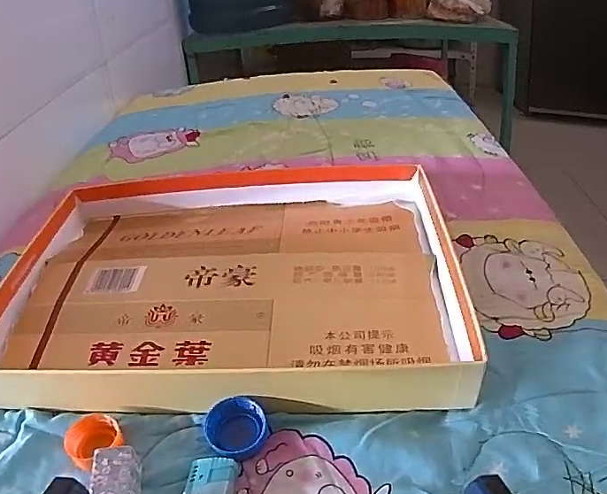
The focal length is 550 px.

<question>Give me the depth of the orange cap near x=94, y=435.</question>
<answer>25.7 centimeters</answer>
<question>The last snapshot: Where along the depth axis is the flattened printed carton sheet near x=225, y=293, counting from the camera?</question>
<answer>34.9 centimeters</answer>
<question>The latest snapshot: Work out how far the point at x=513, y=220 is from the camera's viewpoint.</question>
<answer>42.1 centimeters</answer>
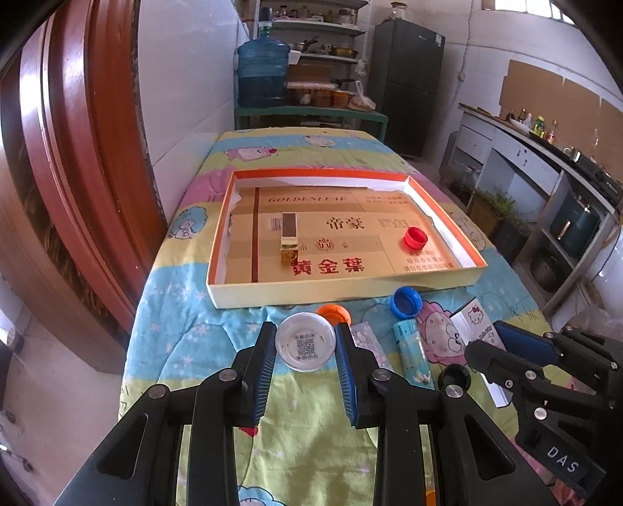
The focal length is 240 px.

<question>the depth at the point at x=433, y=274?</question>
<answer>21.5 centimeters</answer>
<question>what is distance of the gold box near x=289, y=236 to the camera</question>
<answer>24.8 centimeters</answer>
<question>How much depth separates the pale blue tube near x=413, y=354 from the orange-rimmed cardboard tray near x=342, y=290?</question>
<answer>3.2 centimeters</answer>
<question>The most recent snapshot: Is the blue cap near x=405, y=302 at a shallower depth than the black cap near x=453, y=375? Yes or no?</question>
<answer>No</answer>
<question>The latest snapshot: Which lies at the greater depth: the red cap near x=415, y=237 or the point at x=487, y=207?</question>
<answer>The point at x=487, y=207</answer>
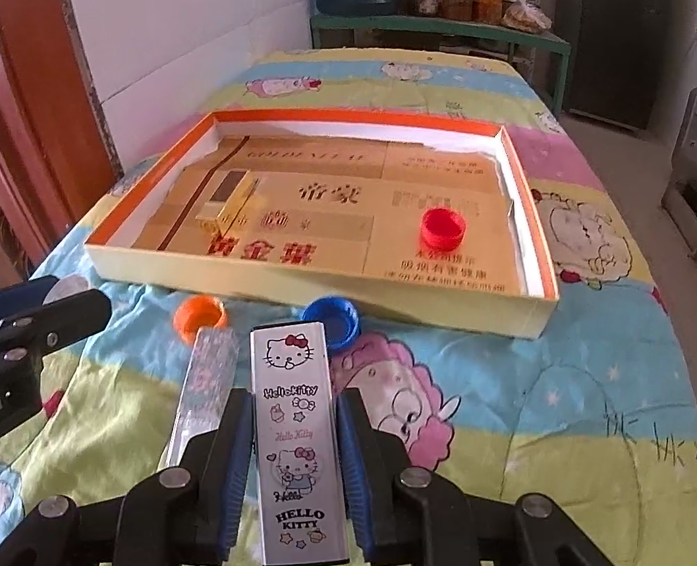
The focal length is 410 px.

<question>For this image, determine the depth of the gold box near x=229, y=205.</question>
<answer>28.3 centimeters</answer>
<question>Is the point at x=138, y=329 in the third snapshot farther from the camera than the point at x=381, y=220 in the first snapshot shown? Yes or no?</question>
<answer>No</answer>
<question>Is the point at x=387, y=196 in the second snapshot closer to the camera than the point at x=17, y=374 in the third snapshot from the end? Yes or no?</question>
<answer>No</answer>
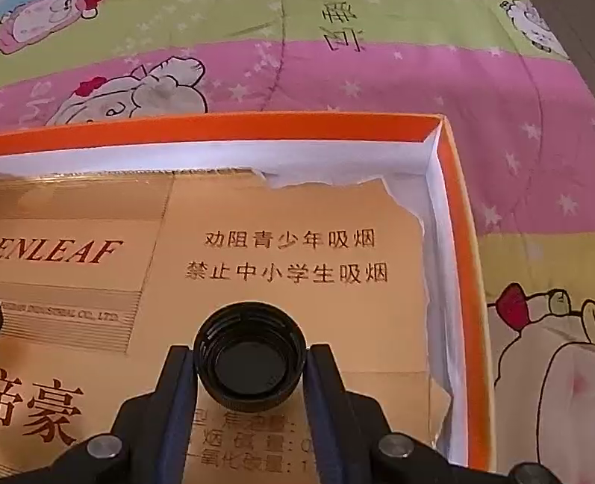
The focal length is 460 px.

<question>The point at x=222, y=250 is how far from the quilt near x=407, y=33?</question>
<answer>17.9 centimeters</answer>
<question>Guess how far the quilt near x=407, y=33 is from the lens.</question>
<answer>25.1 centimeters</answer>
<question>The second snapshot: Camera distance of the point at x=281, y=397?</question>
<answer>15.5 centimeters</answer>
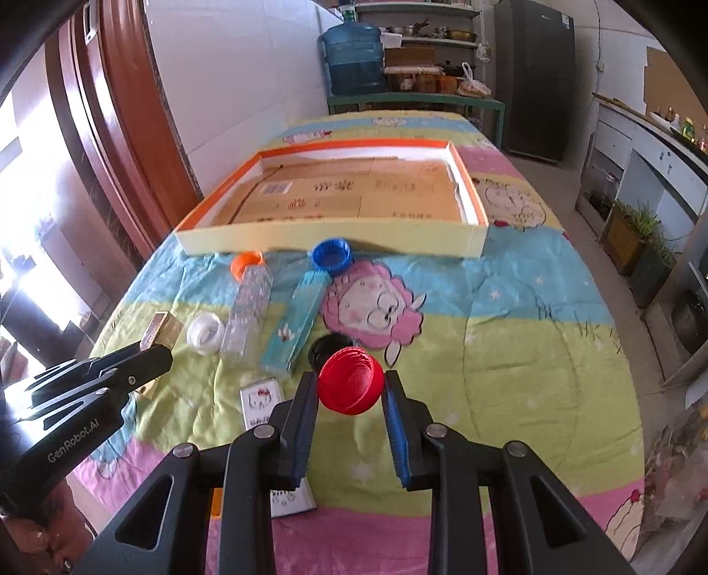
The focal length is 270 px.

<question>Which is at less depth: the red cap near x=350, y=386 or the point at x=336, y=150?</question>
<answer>The red cap near x=350, y=386</answer>
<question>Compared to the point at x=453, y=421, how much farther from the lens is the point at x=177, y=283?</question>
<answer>10.4 centimeters</answer>
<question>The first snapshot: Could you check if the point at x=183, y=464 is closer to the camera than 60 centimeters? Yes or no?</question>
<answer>Yes</answer>
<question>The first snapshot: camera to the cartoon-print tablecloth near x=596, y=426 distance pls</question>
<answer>24.5 centimeters</answer>
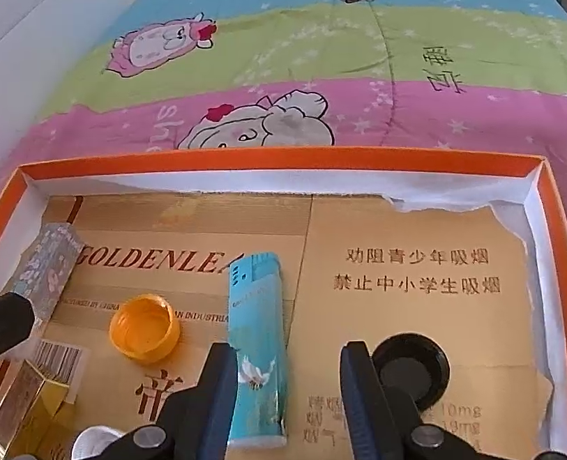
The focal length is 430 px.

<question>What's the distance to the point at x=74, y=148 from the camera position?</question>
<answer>28.9 centimeters</answer>
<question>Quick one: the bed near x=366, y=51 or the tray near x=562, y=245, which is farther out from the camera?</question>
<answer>The bed</answer>
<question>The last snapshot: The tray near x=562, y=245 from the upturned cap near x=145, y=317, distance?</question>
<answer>18.0 centimeters</answer>
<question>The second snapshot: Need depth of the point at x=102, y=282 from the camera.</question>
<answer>25.7 centimeters</answer>
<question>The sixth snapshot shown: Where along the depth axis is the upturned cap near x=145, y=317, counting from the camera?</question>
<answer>18.1 centimeters</answer>
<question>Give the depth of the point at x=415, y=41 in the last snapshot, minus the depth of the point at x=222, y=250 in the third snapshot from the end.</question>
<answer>12.5 centimeters</answer>
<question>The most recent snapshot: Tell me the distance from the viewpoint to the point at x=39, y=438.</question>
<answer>15.6 centimeters</answer>
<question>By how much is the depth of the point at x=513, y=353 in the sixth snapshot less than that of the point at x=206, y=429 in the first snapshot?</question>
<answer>9.9 centimeters</answer>
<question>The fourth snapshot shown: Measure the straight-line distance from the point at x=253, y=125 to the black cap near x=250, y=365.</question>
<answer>9.2 centimeters</answer>
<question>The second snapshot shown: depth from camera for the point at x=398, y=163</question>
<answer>52.3 centimeters</answer>
